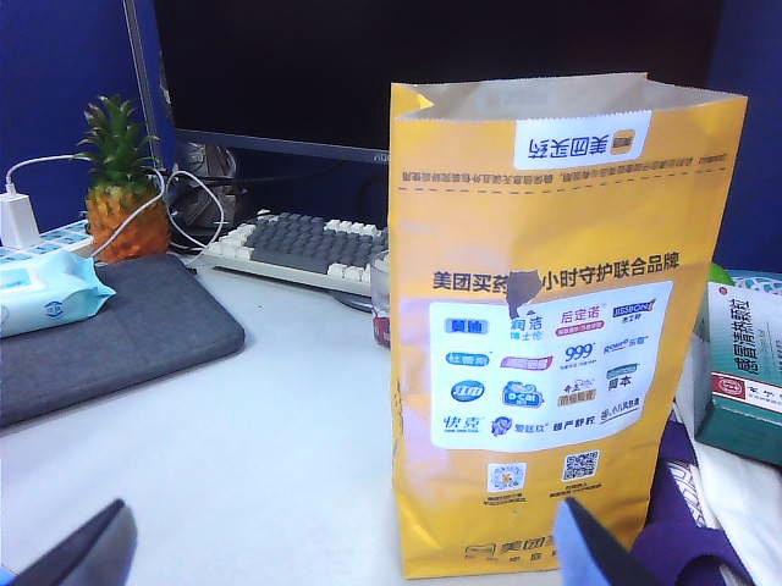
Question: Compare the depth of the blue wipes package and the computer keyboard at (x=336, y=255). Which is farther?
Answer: The computer keyboard

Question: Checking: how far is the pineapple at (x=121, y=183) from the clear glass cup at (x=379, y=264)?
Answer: 0.389 m

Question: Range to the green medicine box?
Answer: 0.341 m

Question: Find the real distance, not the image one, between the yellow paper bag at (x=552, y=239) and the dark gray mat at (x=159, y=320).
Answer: 0.487 m

